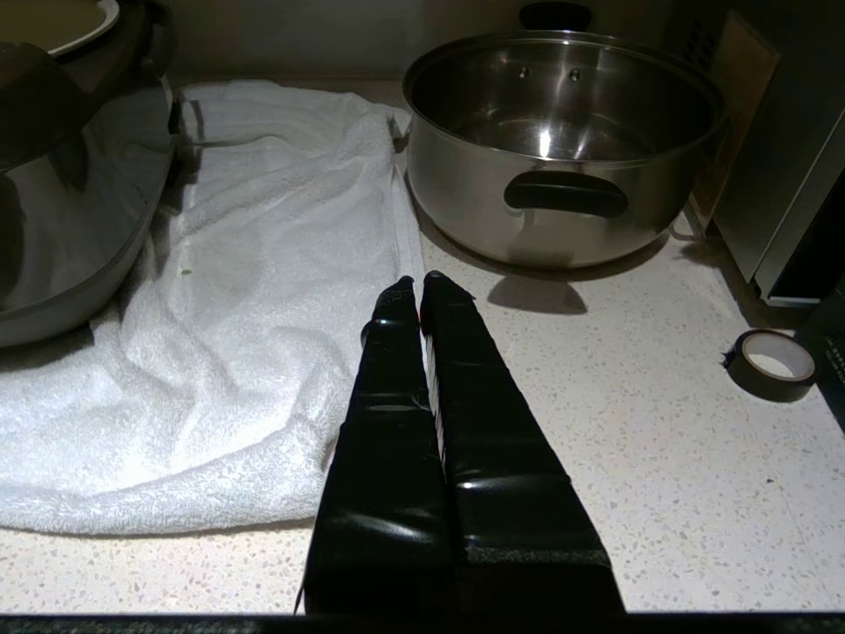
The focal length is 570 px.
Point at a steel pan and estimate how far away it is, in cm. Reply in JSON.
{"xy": [562, 140], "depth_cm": 56.2}
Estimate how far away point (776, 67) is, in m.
0.408
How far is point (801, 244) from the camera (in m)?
0.383
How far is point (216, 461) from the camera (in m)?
0.312
